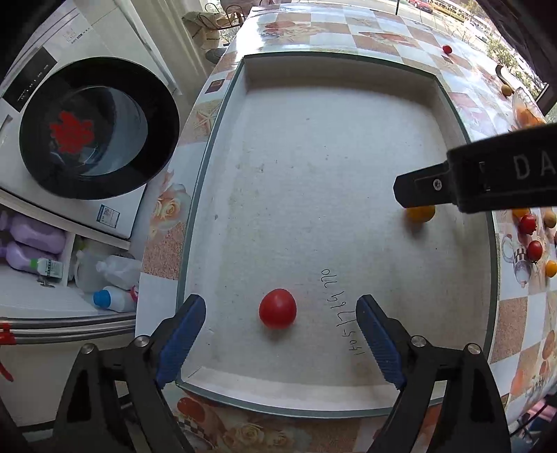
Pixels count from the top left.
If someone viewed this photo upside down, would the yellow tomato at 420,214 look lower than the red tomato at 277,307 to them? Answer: Yes.
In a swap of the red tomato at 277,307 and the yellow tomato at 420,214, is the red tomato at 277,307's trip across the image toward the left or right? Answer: Right.
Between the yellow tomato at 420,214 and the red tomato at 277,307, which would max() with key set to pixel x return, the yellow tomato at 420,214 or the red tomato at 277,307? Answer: The yellow tomato.
